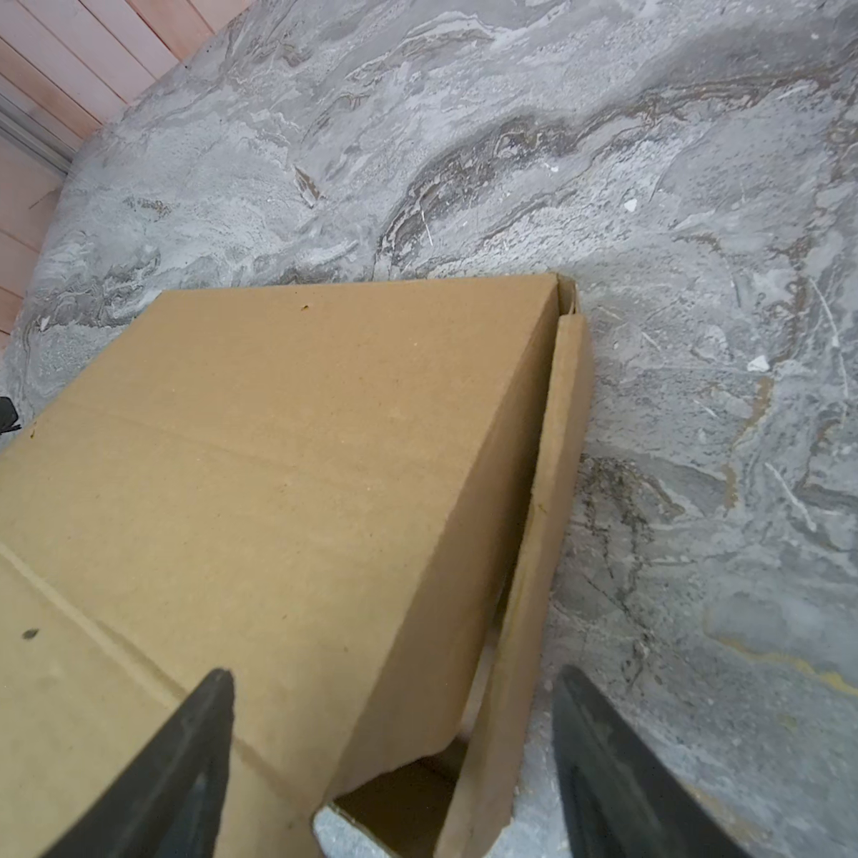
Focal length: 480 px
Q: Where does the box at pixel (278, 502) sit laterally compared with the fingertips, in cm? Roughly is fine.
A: Left 3cm
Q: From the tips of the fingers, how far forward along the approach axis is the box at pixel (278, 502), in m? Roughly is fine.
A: About 0.07m
